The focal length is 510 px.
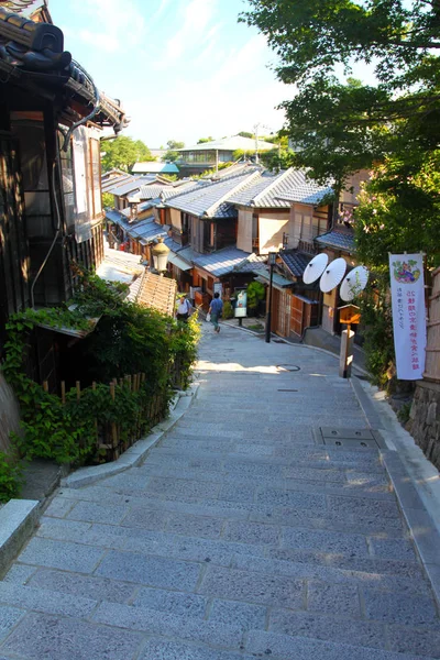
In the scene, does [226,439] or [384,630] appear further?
[226,439]

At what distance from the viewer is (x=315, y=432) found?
31.2ft

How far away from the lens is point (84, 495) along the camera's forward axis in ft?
20.0

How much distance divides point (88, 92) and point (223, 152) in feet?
241

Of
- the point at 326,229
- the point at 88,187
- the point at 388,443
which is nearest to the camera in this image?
the point at 388,443

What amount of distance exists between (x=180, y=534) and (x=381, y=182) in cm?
563

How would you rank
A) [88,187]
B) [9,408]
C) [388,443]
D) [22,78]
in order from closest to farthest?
[22,78]
[9,408]
[388,443]
[88,187]

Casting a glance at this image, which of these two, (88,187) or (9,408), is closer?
(9,408)

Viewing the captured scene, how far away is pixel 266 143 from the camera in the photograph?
78.2m

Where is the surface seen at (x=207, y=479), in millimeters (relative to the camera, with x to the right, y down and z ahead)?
(-170, 2003, 6902)

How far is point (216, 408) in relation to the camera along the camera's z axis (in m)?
11.6

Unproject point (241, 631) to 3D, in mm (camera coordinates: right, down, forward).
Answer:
(160, 2254, 3834)

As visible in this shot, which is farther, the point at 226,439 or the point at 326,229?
the point at 326,229

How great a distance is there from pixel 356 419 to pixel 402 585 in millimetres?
6173

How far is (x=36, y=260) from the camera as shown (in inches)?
311

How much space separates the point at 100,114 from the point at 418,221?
584cm

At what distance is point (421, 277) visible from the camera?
9305mm

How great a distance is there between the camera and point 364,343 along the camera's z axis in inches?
519

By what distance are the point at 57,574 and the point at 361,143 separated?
6683mm

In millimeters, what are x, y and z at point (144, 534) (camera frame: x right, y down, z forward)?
(-775, 2098, 5281)

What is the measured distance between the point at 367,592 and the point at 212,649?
1.50 m

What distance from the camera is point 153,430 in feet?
29.3

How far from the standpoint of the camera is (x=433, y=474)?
6.93m
